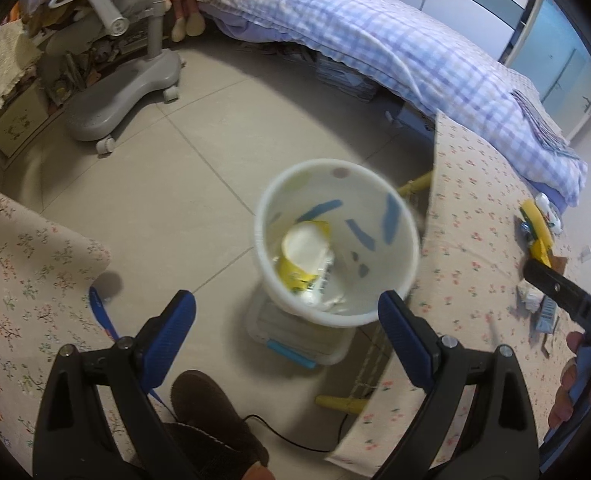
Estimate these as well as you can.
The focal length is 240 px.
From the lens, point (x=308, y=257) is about 34.6 centimetres away.
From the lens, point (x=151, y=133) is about 61.5 centimetres away.
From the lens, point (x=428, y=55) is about 37.2 centimetres away.
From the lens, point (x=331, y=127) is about 72.5 centimetres away.
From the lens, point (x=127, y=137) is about 59.6 centimetres away.
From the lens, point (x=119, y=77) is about 57.9 centimetres away.
